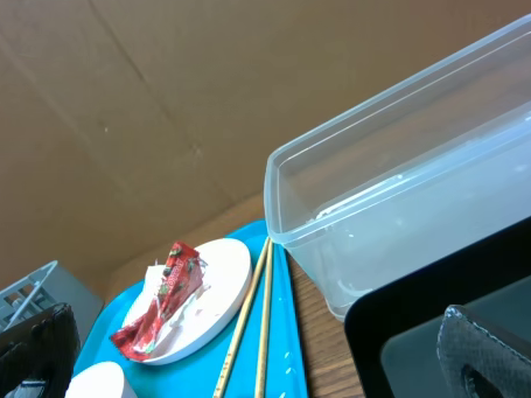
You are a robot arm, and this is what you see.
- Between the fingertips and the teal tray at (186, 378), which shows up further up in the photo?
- In the photo, the fingertips appear further up.
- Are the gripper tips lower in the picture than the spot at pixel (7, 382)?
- No.
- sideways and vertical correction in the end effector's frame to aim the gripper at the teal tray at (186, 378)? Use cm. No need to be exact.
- It's 7 cm left and 25 cm down.
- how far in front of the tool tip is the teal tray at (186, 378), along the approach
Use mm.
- The teal tray at (186, 378) is 183 mm ahead.
